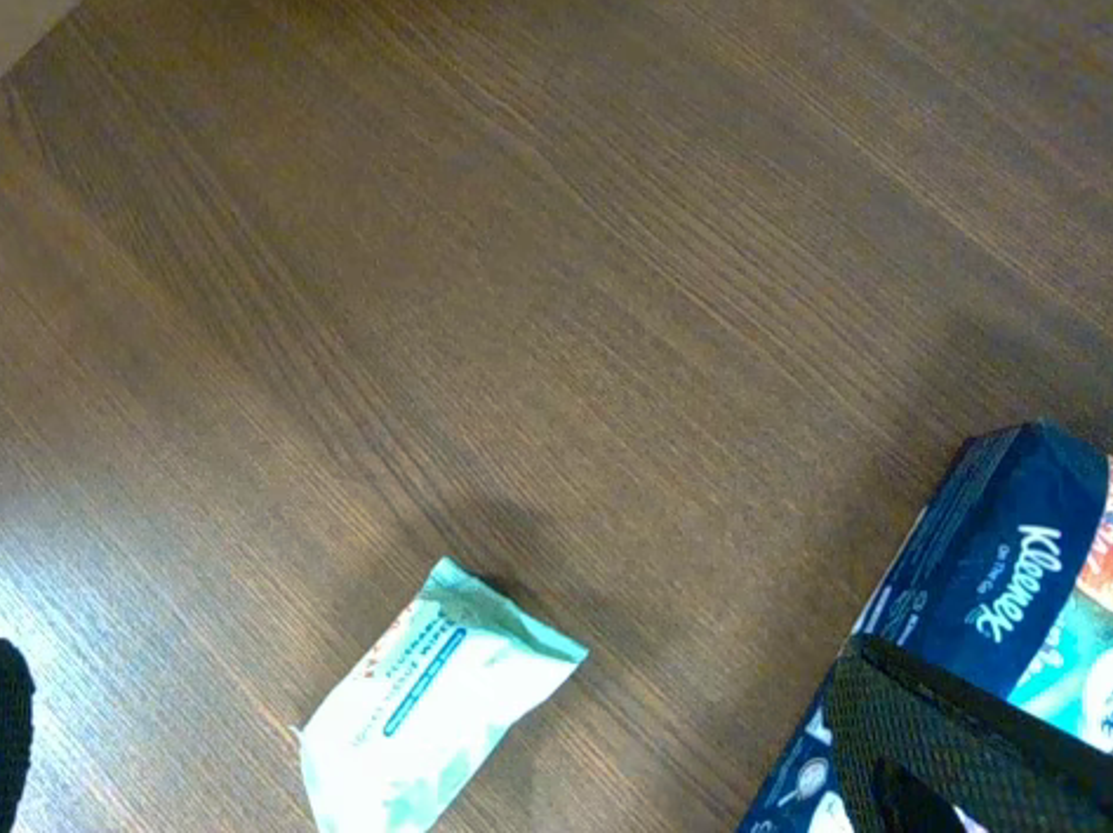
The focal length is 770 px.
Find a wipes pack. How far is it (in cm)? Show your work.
Position in the image: (464, 664)
Edge pixels: (359, 661), (481, 762)
Size in pixels = sqrt((481 - 359)**2 + (762 - 661)**2) = 158 px
Physical size ~ 6.1 cm
Depth = focal length * physical size / size in pixels = 770 * 6.1 / 158 = 29.7 cm
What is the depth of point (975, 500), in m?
0.286
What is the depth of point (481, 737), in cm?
29.4
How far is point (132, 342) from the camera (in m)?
0.380
